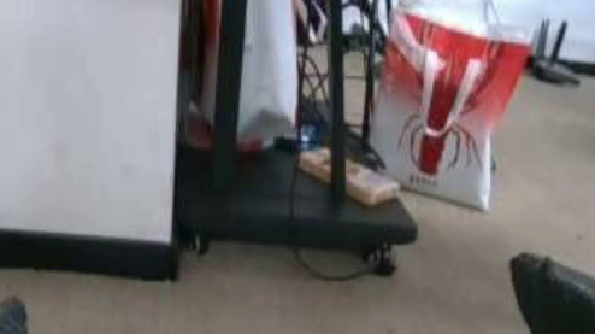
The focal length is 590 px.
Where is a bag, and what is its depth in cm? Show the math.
Location: (454, 66)
Endpoints: (379, 87), (499, 119)
Span in the image = sqrt((499 - 379)**2 + (119 - 87)**2) = 124 px
Real span ~ 25.2 cm
Depth = focal length * real span / span in the image = 590 * 25.2 / 124 = 119.9 cm
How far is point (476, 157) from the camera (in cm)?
125.2
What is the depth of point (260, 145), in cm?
114.0
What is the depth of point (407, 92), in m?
1.273
